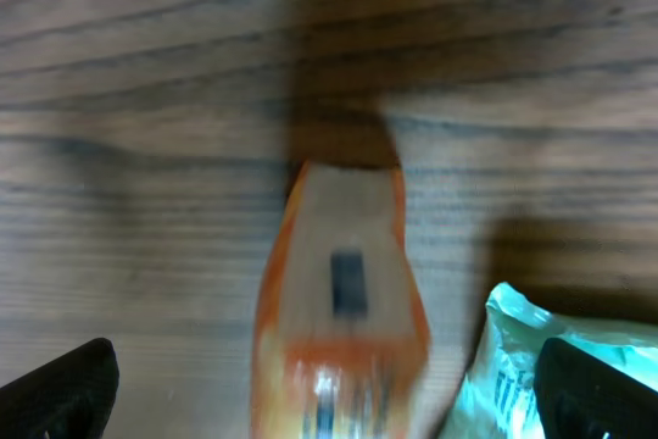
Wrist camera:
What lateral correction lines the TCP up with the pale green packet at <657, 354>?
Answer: It's 8.6 cm to the right.
